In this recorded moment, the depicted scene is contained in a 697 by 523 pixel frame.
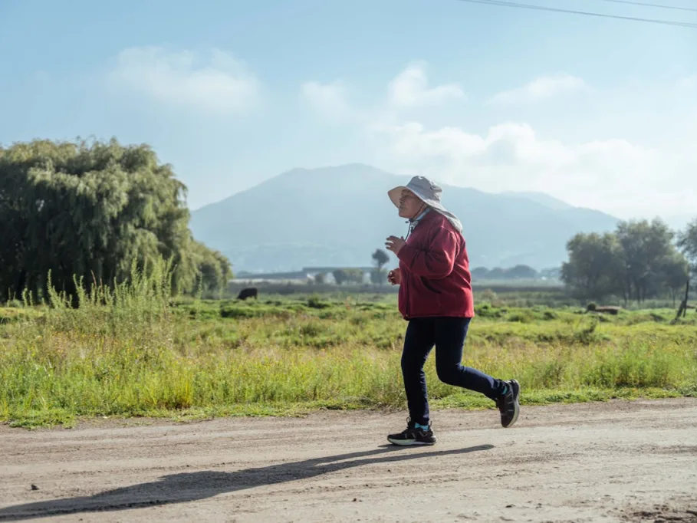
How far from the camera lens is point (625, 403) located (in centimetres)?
785

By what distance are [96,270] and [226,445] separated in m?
30.1

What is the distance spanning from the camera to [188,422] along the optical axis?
670cm

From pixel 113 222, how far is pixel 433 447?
32.8 m

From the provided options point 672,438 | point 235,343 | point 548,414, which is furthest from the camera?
point 235,343

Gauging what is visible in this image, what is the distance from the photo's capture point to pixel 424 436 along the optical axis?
582 cm

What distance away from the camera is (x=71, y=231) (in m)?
34.2

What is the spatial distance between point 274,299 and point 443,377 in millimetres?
38334

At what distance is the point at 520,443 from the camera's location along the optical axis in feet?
19.1

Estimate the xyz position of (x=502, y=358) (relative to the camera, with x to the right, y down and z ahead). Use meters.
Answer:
(2.37, 1.50, 10.77)

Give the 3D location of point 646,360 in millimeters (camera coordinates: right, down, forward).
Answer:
(4044, 1351, 9557)

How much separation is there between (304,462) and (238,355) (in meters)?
5.12

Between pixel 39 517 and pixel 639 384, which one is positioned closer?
pixel 39 517

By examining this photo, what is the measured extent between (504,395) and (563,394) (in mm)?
2438

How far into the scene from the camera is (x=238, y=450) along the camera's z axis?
221 inches

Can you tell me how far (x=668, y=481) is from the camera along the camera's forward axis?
4766 millimetres

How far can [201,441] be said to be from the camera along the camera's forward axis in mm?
5908

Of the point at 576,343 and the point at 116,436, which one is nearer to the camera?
the point at 116,436

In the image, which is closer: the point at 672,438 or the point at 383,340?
the point at 672,438

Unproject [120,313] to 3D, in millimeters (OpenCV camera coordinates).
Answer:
(-3233, 733, 9758)

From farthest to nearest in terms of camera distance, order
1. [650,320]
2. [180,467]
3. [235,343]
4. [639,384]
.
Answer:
1. [650,320]
2. [235,343]
3. [639,384]
4. [180,467]

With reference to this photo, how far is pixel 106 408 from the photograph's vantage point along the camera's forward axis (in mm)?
7093

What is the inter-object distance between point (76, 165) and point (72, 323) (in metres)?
30.4
